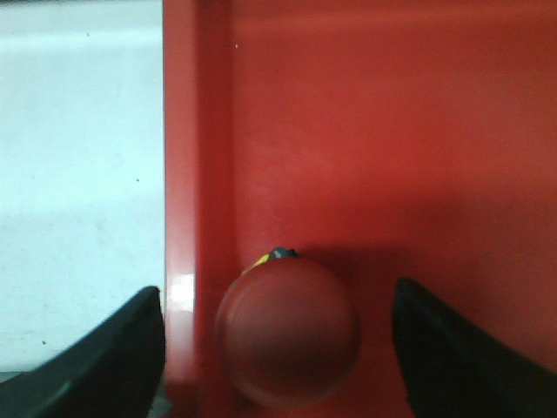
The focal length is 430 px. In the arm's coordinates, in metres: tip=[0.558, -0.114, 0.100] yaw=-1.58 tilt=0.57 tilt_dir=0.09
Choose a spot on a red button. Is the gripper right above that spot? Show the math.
Red button: pixel (287, 335)
Spot straight below the gripper: (286, 316)
Offset right in the picture ≈ 0.000 m
Offset up in the picture ≈ -0.004 m
Picture right, in the arm's axes = (cos(yaw), sin(yaw)) = (cos(-1.58), sin(-1.58)) = (-0.009, -1.000)
Picture up, in the arm's axes = (-sin(yaw), cos(yaw)) = (1.000, -0.009)
Move = offset right * picture right + offset up * picture up = 0.000 * (-0.009, -1.000) + (-0.004) * (1.000, -0.009) = (-0.004, 0.000) m
Target = tip + move = (0.558, -0.114) + (-0.004, 0.000) = (0.554, -0.114) m
Length of the move = sqrt((-0.004)^2 + 0.000^2) = 0.004 m
Lined up (within 0.02 m)? 0.004 < 0.02, so yes
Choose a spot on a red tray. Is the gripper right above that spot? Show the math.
Red tray: pixel (392, 157)
Spot straight below the gripper: (286, 316)
Offset right in the picture ≈ 0.043 m
Offset up in the picture ≈ 0.062 m
Picture right, in the arm's axes = (cos(yaw), sin(yaw)) = (cos(-1.58), sin(-1.58)) = (-0.009, -1.000)
Picture up, in the arm's axes = (-sin(yaw), cos(yaw)) = (1.000, -0.009)
Move = offset right * picture right + offset up * picture up = 0.043 * (-0.009, -1.000) + 0.062 * (1.000, -0.009) = (0.062, -0.044) m
Target = tip + move = (0.558, -0.114) + (0.062, -0.044) = (0.620, -0.158) m
Length of the move = sqrt(0.062^2 + (-0.044)^2) = 0.076 m
Lined up (within 0.02 m)? 0.076 >= 0.02, so no
